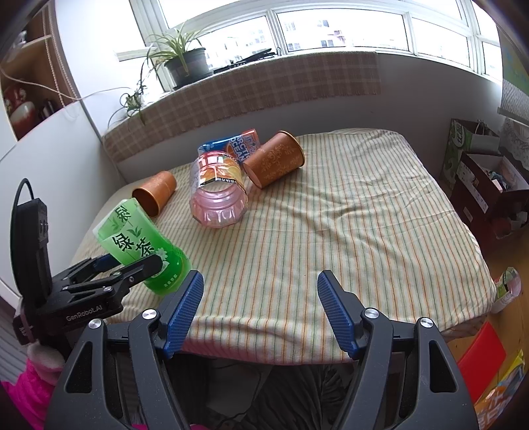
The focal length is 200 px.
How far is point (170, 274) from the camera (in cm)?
20.4
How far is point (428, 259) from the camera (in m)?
0.16
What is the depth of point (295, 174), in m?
0.34
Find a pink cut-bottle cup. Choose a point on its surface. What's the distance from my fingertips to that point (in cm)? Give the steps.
Where the fingertips would meet: pixel (262, 276), depth ≈ 12.9 cm
Pink cut-bottle cup: pixel (218, 195), depth ≈ 25.3 cm
Forward = object depth − fingertip depth = 25.3 − 12.9 = 12.4 cm
Right of the fingertips ≈ -5.4 cm
Down from the fingertips ≈ -6.8 cm
Distance = √(forward² + right² + down²) = √(12.4² + (-5.4)² + (-6.8)²) = 15.1 cm
